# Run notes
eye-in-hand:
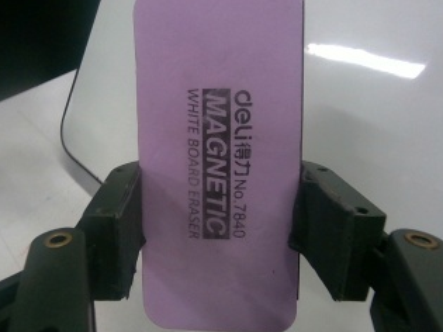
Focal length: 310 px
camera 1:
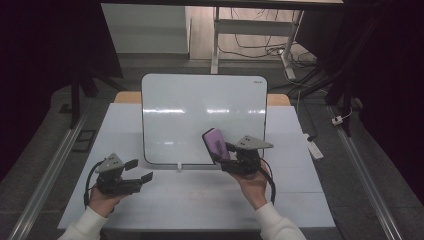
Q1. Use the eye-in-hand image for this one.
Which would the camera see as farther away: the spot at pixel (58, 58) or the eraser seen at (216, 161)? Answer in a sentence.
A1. Between the spot at pixel (58, 58) and the eraser seen at (216, 161), the one lying at greater depth is the spot at pixel (58, 58).

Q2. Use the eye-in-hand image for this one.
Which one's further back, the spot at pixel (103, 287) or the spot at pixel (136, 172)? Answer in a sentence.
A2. Ranking the spot at pixel (103, 287) and the spot at pixel (136, 172) by depth, the farther comes out as the spot at pixel (136, 172).

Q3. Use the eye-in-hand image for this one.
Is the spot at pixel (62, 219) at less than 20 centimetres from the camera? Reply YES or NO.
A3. NO.

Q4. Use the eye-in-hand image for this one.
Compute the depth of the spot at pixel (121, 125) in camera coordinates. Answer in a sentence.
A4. As far as I can tell, the spot at pixel (121, 125) is 24.6 centimetres from the camera.

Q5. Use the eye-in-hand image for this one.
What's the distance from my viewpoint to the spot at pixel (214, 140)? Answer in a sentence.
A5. The camera depth at the spot at pixel (214, 140) is 9.1 centimetres.

